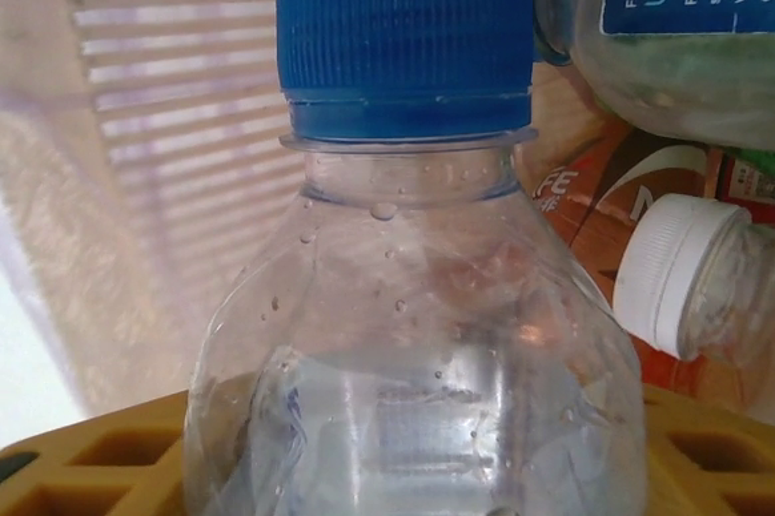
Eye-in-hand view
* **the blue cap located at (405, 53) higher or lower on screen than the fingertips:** higher
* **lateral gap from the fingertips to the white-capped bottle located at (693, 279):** 5.9 cm right
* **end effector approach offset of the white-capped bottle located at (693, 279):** 2.8 cm
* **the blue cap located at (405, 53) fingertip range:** 6.3 cm
